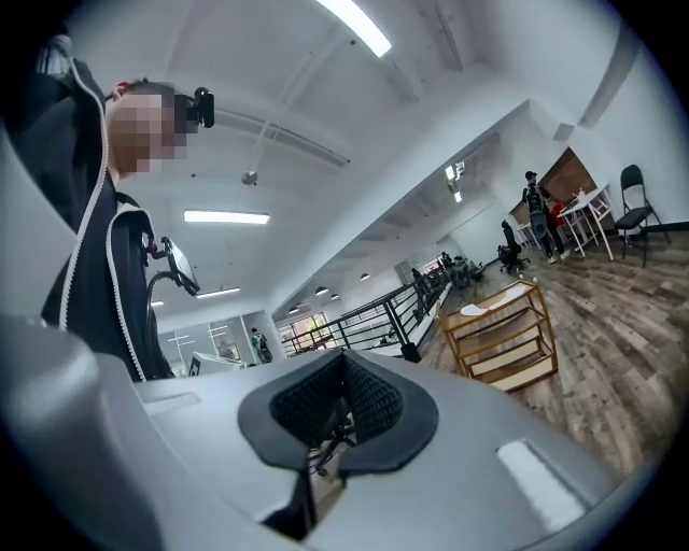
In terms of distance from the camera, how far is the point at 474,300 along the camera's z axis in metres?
2.98

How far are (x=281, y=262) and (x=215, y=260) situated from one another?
1.88 m

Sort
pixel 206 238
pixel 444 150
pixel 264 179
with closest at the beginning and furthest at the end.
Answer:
pixel 444 150, pixel 264 179, pixel 206 238

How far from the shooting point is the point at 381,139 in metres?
2.19

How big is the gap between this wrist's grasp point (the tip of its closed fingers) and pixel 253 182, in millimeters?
2141

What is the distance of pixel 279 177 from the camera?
2.54m

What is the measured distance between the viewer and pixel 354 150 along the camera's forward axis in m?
2.50

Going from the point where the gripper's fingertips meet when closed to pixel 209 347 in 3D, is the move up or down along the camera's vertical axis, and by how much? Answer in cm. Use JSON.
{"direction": "down", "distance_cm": 228.6}

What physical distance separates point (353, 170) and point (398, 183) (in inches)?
37.67

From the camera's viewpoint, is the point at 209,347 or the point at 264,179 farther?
the point at 209,347

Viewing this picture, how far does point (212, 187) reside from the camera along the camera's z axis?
6.775 feet

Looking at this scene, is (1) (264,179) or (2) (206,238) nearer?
(1) (264,179)

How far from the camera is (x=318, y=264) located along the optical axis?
350.4 cm

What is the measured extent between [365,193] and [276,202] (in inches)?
71.60

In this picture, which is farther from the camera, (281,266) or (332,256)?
(281,266)

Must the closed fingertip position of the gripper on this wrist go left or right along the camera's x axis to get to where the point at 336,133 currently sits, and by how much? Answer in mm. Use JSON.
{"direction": "left", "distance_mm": 139}

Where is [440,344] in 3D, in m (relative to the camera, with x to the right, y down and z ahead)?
(1.410, 1.133, 2.076)

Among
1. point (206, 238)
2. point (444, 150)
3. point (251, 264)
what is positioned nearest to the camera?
point (444, 150)

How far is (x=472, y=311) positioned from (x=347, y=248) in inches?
93.45

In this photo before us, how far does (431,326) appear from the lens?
306.5 centimetres

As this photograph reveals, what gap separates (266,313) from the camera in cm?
540.2

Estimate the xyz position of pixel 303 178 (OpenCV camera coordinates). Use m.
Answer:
(-0.800, -1.701, 2.767)

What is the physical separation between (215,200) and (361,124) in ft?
9.12

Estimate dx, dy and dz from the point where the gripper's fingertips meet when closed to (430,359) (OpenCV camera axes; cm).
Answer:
(112.5, 116.0, 173.8)

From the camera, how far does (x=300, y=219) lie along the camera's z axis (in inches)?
147.50

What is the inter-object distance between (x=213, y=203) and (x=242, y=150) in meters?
1.16

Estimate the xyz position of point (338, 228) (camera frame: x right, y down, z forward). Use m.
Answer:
(-0.136, -0.765, 3.048)
